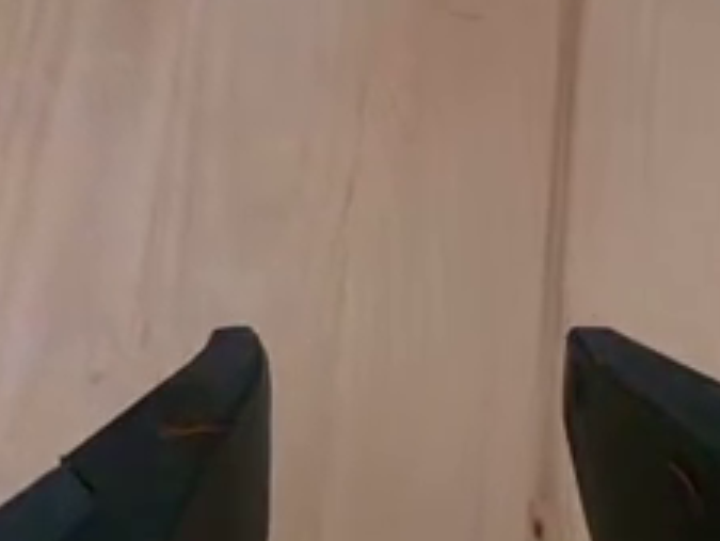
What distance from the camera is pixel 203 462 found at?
0.246ft

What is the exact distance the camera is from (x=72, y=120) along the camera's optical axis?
0.815ft

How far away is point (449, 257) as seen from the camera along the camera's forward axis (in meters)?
0.251

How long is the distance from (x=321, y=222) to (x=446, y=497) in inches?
2.76

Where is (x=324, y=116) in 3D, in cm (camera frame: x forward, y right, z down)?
(25.5, -0.9, -3.8)

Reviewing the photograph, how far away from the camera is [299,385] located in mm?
242

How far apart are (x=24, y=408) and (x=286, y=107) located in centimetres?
9.4

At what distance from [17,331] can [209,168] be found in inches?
2.32

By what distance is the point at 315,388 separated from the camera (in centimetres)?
24.2

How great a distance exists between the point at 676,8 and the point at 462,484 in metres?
0.135

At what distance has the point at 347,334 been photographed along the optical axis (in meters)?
0.245

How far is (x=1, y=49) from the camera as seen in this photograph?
250 mm

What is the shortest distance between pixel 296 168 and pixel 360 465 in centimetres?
7.2

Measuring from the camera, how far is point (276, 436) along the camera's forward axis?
23.9cm

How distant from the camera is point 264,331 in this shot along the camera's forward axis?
244 mm

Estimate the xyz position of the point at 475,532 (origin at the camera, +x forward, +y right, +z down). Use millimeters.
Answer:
(240, 26, 59)

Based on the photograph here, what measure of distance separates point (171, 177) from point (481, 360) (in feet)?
0.281

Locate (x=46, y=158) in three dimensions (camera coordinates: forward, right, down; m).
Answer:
(0.246, -0.076, -0.027)
